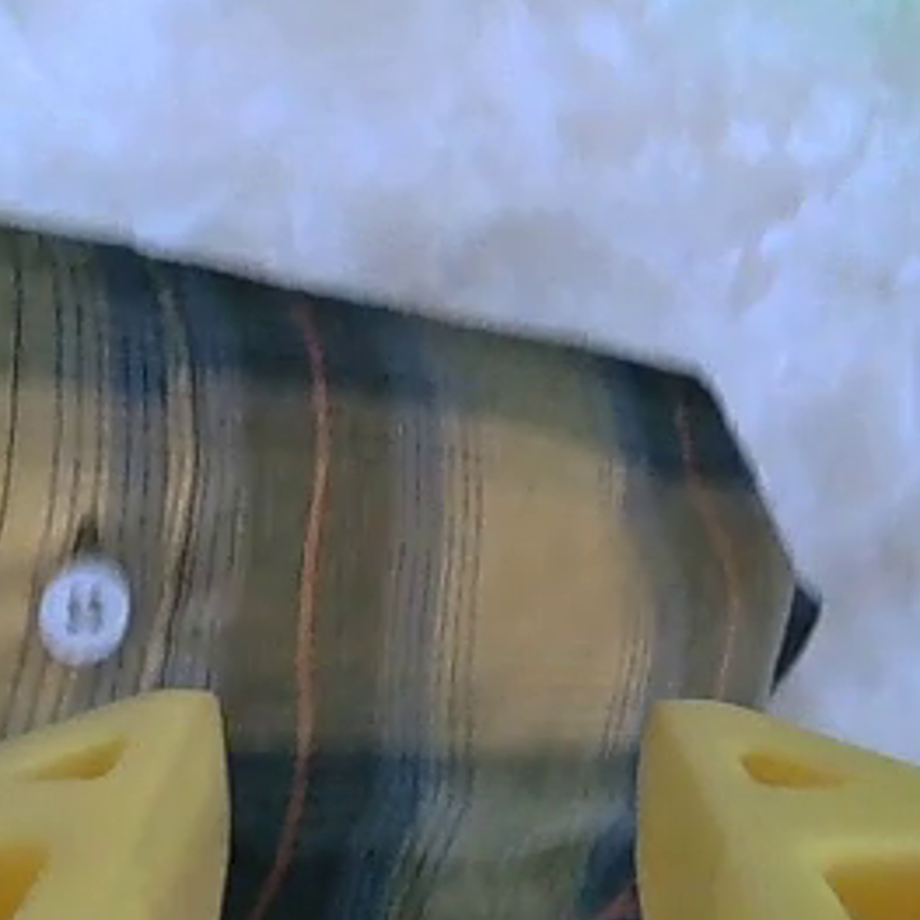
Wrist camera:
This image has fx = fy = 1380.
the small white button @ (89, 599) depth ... 19 cm
